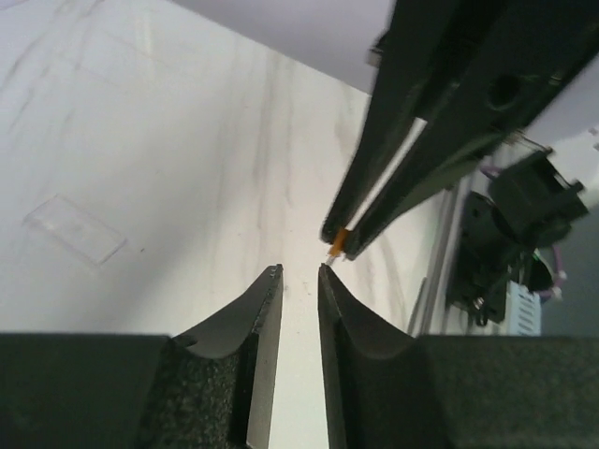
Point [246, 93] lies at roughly 56 cm from the camera.
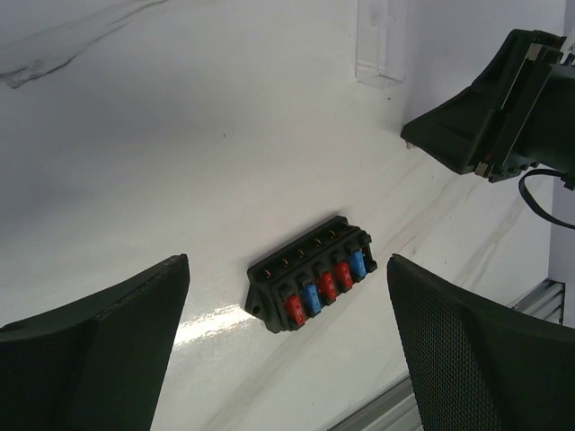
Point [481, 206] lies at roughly 44 cm from the camera.
